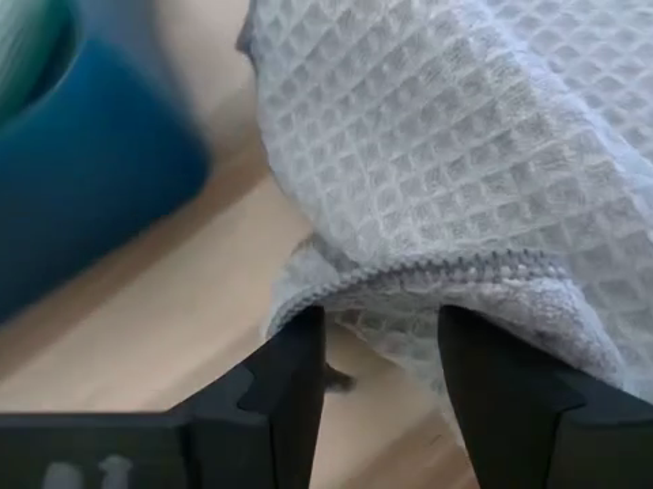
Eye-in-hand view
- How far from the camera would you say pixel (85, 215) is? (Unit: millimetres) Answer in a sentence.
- The camera sees pixel (85, 215) at a depth of 146 millimetres.
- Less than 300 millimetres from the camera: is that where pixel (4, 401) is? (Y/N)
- Y
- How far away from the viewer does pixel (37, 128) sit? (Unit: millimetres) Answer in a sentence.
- The distance between the lens and pixel (37, 128) is 108 millimetres.
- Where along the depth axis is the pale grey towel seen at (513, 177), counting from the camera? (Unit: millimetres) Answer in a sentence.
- In camera coordinates, the pale grey towel seen at (513, 177) has a depth of 102 millimetres.
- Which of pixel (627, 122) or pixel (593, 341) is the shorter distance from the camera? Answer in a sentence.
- Between pixel (627, 122) and pixel (593, 341), the lens is nearest to pixel (593, 341).
